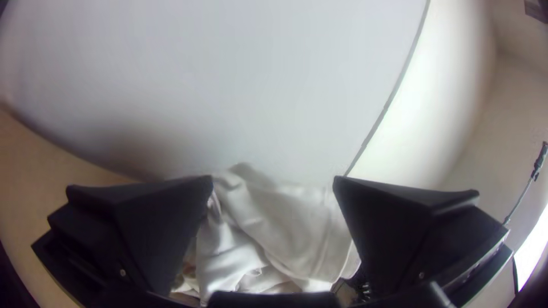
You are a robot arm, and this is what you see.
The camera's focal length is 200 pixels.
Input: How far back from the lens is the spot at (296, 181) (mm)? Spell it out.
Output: six hundred twenty-one millimetres
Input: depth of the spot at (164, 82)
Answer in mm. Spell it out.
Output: four hundred one millimetres
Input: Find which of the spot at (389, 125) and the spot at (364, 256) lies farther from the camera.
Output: the spot at (389, 125)
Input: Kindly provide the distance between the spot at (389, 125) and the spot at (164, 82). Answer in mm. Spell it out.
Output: six hundred ninety-two millimetres
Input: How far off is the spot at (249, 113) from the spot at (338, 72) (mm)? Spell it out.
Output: two hundred fifty-two millimetres
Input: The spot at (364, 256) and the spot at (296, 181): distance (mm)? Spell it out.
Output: five hundred sixty-four millimetres
